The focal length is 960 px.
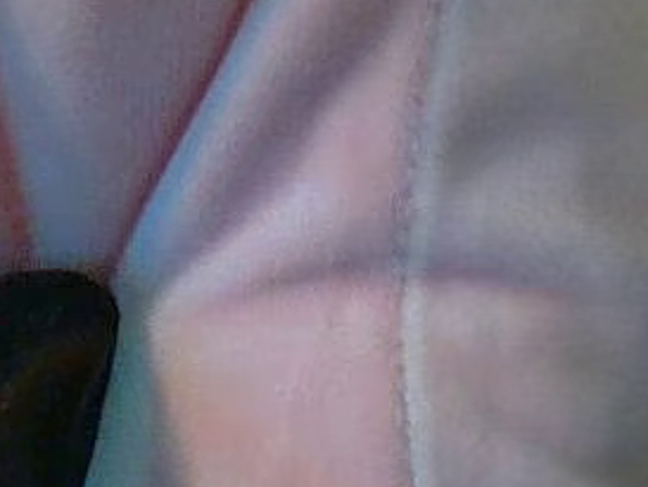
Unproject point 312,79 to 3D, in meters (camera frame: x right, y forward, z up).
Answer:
(-0.001, 0.086, 0.015)

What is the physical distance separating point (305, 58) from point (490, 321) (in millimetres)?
29

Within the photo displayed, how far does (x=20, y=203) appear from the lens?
0.090 m

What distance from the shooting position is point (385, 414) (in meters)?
0.083

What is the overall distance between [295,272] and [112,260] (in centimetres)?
1.8

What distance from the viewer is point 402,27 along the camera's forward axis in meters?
0.084

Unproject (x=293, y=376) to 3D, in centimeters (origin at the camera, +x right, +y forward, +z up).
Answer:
(-0.3, 8.7, -1.2)

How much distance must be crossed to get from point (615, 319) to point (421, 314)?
21 millimetres

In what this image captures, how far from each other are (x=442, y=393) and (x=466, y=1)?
0.112 ft

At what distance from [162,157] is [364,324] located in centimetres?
2.4

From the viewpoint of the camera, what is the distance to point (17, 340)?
8.1 centimetres

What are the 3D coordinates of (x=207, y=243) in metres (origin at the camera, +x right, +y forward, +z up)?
(-0.011, 0.091, 0.000)

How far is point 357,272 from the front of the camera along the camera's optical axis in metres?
0.088

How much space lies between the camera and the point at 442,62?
8.5cm

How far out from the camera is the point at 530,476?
0.084 metres

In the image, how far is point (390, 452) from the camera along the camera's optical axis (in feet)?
0.272

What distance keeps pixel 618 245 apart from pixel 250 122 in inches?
1.50

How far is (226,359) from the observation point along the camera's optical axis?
0.292 ft
